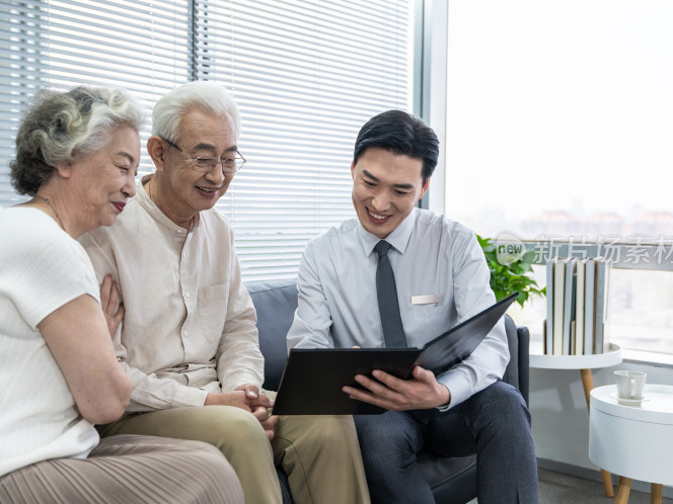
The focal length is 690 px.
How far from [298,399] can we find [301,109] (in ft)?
5.91

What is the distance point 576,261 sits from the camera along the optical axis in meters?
2.74

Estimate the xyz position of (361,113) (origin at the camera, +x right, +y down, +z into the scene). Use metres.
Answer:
(0.12, -0.68, 3.40)

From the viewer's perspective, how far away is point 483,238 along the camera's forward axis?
131 inches

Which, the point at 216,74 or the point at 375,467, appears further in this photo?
the point at 216,74

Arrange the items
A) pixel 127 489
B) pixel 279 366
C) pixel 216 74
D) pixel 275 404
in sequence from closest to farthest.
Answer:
1. pixel 127 489
2. pixel 275 404
3. pixel 279 366
4. pixel 216 74

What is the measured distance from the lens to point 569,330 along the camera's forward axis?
8.96 ft

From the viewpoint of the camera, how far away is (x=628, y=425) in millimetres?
2194

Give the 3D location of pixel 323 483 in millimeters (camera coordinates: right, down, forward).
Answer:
(-31, 555, 1650)

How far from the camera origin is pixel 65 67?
2.16 m

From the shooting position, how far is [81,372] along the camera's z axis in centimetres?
121

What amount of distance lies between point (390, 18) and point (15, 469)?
298 centimetres

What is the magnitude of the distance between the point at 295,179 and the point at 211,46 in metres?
0.69

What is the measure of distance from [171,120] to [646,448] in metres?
1.72

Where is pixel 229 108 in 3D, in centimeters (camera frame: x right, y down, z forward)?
(-28, -37, 177)

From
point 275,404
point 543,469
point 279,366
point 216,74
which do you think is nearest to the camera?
point 275,404

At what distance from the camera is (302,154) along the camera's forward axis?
307 cm

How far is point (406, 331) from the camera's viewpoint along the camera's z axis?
6.71 ft

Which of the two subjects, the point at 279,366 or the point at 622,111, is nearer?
the point at 279,366

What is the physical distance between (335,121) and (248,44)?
2.06 ft

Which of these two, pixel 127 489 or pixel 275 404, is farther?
pixel 275 404

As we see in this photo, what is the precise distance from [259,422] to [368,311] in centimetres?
55

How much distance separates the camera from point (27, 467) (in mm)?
1161
